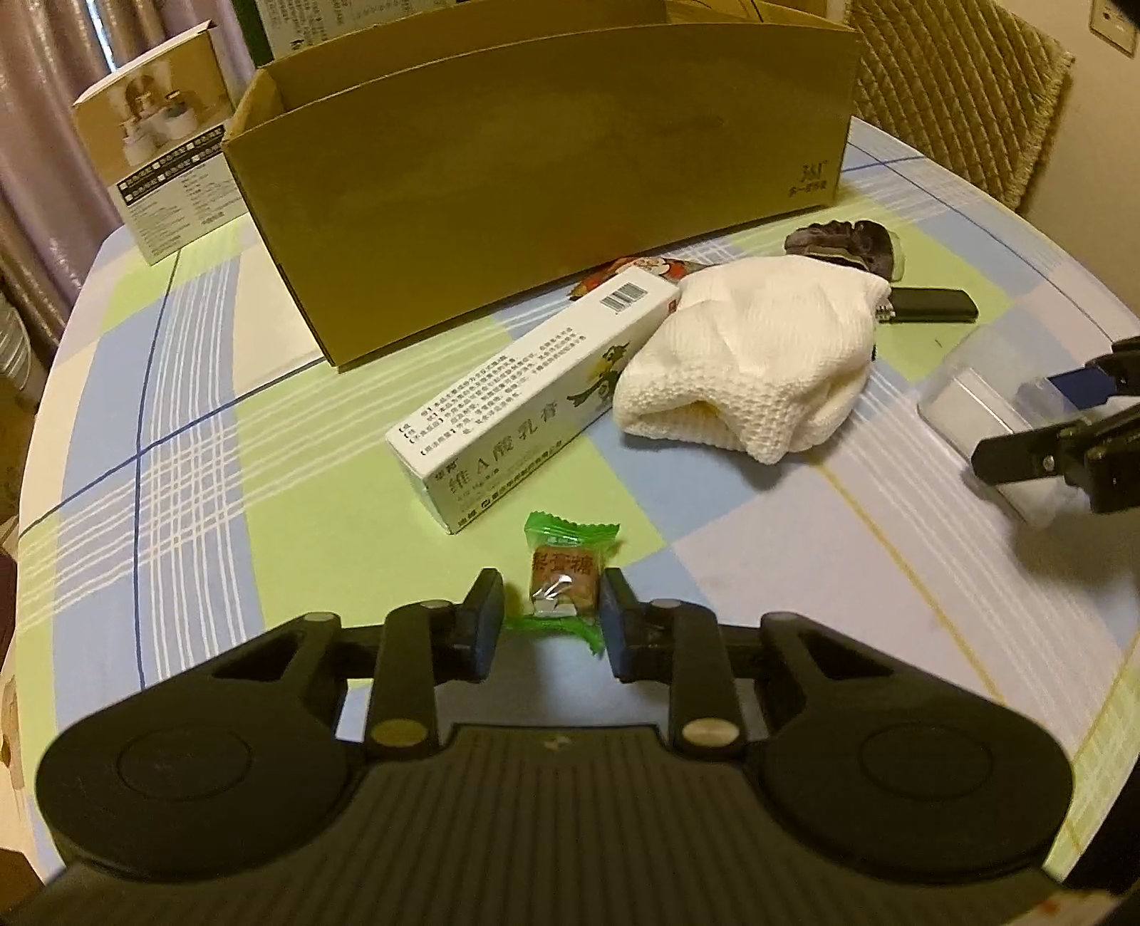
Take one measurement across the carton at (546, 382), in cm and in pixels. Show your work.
True span ≈ 4.5 cm
Opposite edges: (515, 340), (582, 430)
Span in the image = √((582 − 515)² + (430 − 340)²) = 112 px
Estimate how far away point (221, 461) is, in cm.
22.7
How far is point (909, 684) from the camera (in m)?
0.061
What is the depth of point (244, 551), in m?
0.196
